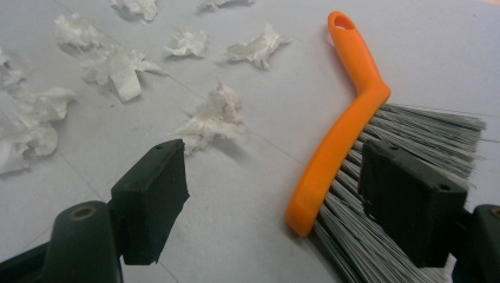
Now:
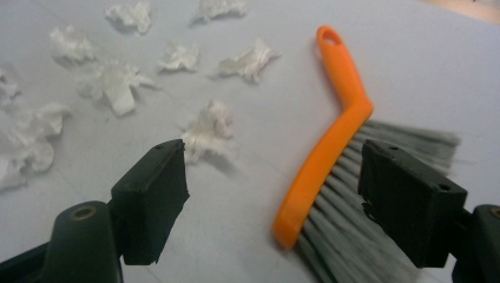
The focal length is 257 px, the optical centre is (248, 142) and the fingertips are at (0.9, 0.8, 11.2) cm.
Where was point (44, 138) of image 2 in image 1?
[48, 123]
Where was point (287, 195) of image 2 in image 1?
[300, 182]
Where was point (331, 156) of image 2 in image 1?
[346, 142]
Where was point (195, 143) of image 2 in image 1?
[203, 127]
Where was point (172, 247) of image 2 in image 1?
[180, 234]
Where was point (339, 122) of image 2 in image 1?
[353, 107]
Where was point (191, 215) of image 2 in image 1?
[199, 201]
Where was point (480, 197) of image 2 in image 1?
out of view
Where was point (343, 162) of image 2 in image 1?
[359, 147]
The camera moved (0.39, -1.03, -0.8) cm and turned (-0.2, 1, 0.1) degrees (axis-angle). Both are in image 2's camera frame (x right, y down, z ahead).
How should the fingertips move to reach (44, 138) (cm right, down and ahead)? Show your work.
In image 1: (48, 123)
Lens distortion: small
With the camera's turn undone = (48, 123) rotated by (0.2, -1, -0.1) degrees = (41, 122)
Shift in y = 122 - 138 = -16 px
Pixels from centre = 122 - 142 = -20 px
Depth = (focal length * move down - pixels from centre * move ahead) / shift = (257 * (-1.03) - (-20) * (-0.8)) / (-16) = (-264.71 - 16) / (-16) = -280.71 / (-16) = 17.5 cm
Right of the camera: about -14.1 cm
Down from the camera: about -0.3 cm
From the fingertips = (right, down, depth) - fingertips = (-14.1, -0.3, 17.5) - (0.9, 0.8, 11.2) = (-15.0, -1.1, 6.3) cm
Between the fingers? no
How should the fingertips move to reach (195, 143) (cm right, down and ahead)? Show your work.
In image 1: (203, 127)
Lens distortion: small
With the camera's turn undone = (203, 127) rotated by (0.2, -1, -0.1) degrees = (198, 126)
Shift in y = 126 - 143 = -17 px
Pixels from centre = 126 - 142 = -16 px
Depth = (focal length * move down - pixels from centre * move ahead) / shift = (257 * (-1.03) - (-16) * (-0.8)) / (-17) = (-264.71 - 12.8) / (-17) = -277.51 / (-17) = 16.3 cm
Right of the camera = (x - centre x) * depth / focal length = (195 - 248) * 16.3 / 257 = -3.4 cm
Down from the camera = (y - centre y) * depth / focal length = (143 - 142) * 16.3 / 257 = 0.1 cm
From the fingertips = (right, down, depth) - fingertips = (-3.4, 0.1, 16.3) - (0.9, 0.8, 11.2) = (-4.3, -0.7, 5.1) cm
Between the fingers? no
